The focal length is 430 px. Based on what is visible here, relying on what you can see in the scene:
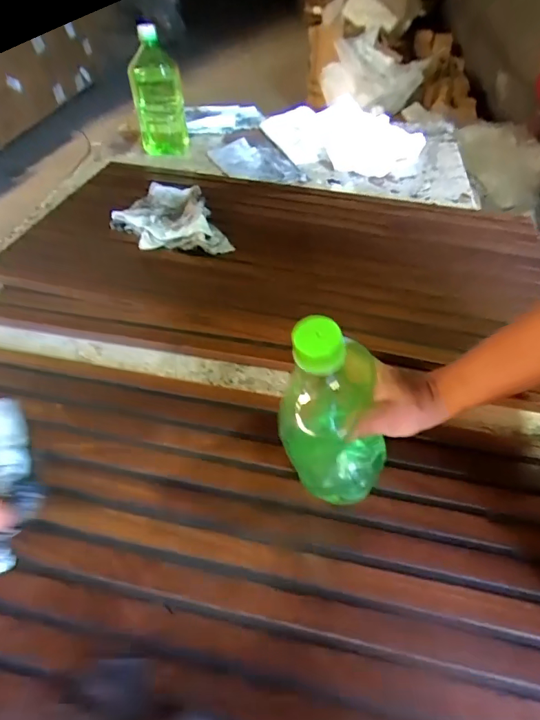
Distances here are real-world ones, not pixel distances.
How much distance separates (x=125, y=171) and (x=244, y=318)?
478 millimetres

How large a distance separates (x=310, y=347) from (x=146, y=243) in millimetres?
472

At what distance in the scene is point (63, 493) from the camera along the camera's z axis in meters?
0.395

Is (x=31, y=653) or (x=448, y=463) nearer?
(x=31, y=653)

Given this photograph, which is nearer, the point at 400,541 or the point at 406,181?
the point at 400,541

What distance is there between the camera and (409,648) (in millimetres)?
316

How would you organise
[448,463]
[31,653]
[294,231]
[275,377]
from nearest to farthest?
[31,653]
[448,463]
[275,377]
[294,231]

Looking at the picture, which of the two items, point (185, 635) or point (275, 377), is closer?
point (185, 635)

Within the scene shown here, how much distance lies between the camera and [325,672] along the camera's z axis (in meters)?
0.307

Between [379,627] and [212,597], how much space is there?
0.130 m

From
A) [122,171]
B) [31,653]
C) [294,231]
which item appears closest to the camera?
[31,653]

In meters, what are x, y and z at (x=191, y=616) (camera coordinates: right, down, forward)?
(-0.061, 0.199, 0.331)

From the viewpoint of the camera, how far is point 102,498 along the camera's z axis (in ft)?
1.297

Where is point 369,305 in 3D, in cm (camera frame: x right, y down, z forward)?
(13.0, -7.1, 55.7)

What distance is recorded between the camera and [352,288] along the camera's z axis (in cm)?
58.0

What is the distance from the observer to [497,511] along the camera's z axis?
38.6cm

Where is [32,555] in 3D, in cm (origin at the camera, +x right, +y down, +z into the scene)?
(-20.1, 16.5, 36.0)

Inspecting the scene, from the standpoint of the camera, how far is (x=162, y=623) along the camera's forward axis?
0.327 meters

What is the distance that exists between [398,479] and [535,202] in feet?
8.550

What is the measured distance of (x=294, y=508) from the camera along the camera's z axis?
1.266ft

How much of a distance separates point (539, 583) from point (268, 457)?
246mm

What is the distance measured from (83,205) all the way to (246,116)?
1.741 feet

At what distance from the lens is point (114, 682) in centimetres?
29.9
